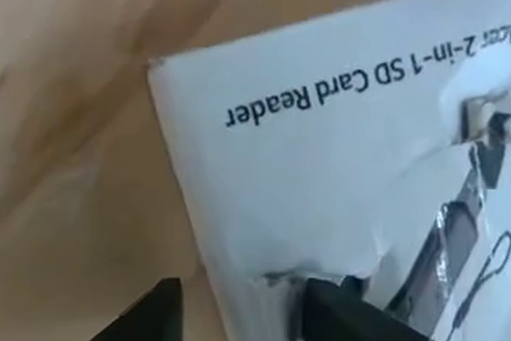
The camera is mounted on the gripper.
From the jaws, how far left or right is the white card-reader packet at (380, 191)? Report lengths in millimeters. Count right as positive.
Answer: 25
